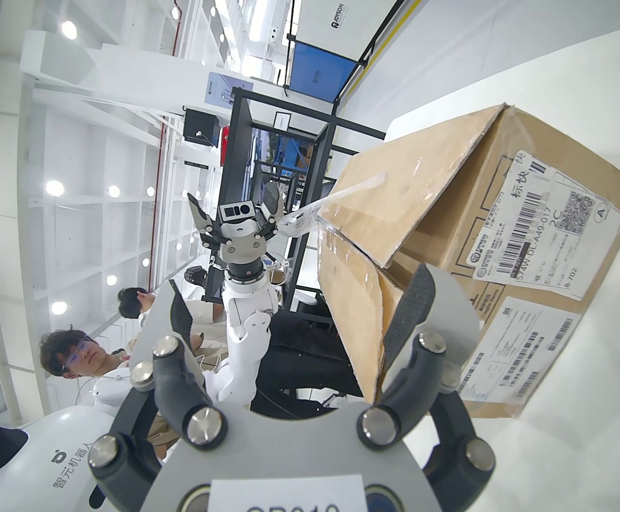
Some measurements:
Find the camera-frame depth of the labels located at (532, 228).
Approx. 6.2 inches
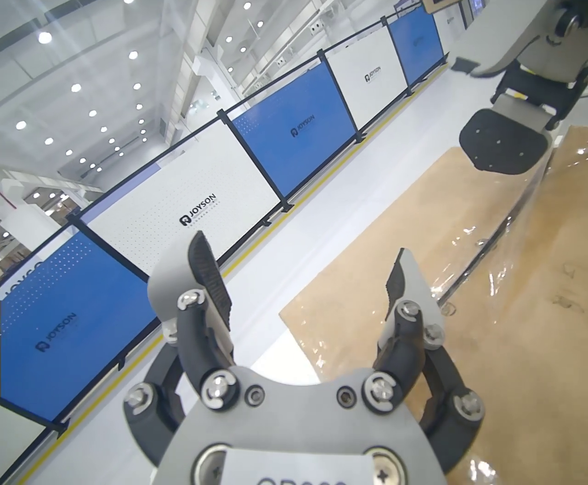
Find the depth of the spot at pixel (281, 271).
Approx. 65.4 inches
